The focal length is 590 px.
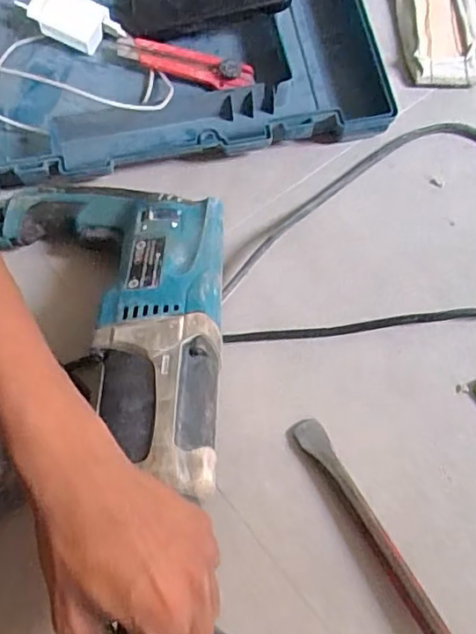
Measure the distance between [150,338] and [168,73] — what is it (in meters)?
0.331

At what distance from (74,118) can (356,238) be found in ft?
0.953

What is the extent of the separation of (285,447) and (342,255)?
0.175 metres

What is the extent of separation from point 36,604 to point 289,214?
14.45 inches

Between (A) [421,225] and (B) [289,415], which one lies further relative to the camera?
(A) [421,225]

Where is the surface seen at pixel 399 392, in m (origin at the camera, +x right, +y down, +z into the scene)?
(0.128, 0.060, 0.465)

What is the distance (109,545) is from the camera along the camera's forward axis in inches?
11.26

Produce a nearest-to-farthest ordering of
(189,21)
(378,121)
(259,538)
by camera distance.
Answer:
(259,538) < (378,121) < (189,21)

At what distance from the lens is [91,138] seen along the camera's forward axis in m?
0.579

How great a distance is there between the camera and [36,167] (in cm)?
53.8

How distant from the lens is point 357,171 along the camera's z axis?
558 millimetres

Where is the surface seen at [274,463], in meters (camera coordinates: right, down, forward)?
(0.027, 0.110, 0.445)

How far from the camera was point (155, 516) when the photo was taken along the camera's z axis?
301mm

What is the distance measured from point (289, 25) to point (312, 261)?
257 mm

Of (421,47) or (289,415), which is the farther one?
(421,47)

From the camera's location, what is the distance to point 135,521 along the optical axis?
29.4 cm

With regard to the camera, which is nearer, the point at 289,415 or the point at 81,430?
the point at 81,430

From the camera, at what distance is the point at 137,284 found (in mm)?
430

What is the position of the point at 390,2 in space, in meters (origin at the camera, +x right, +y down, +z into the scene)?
(0.170, -0.351, 0.648)

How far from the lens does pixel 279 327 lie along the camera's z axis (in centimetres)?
49.2

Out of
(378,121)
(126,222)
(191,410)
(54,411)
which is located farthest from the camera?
(378,121)

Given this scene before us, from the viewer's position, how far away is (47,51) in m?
0.610

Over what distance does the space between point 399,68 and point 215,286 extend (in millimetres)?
344
